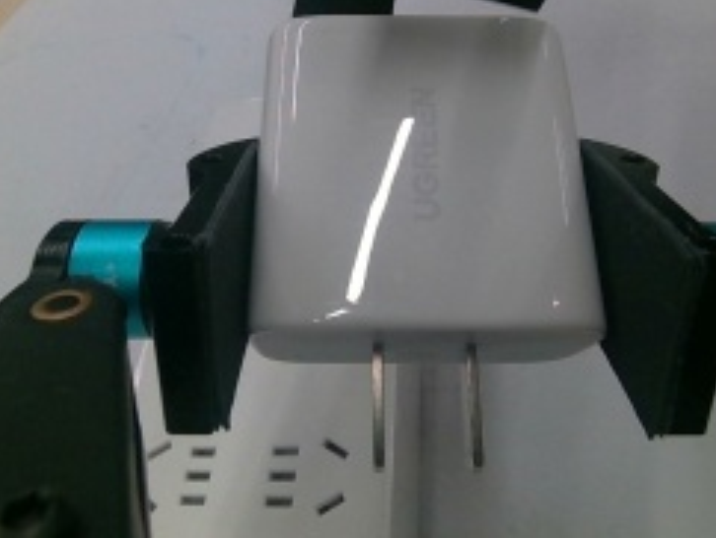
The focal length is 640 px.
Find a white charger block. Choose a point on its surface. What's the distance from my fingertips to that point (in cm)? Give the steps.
Where the fingertips would meet: pixel (413, 226), depth ≈ 11.4 cm
White charger block: pixel (424, 235), depth ≈ 7.8 cm
Forward = object depth − fingertip depth = 7.8 − 11.4 = -3.6 cm
Right of the fingertips ≈ -0.2 cm
Down from the fingertips ≈ -0.1 cm
Total distance = √(forward² + right² + down²) = √((-3.6)² + (-0.2)² + (-0.1)²) = 3.6 cm
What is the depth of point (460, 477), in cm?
18.7
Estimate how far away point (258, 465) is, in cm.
17.6
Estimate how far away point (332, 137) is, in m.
0.08
